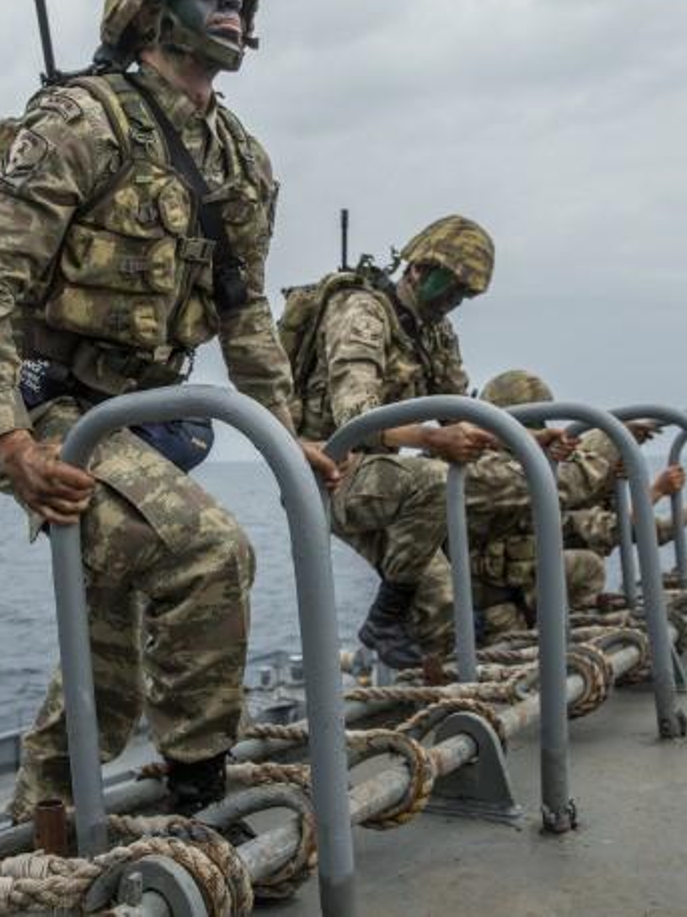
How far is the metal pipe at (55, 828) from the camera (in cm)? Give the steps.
Endpoints: (53, 800), (53, 854)
Actual size ≈ 9.4 cm
Apparent size = 854 − 800 = 54 px
Focal length ≈ 1160 px
Depth = focal length × actual size ÷ apparent size = 1160 × 9.4 ÷ 54 = 201.9 cm
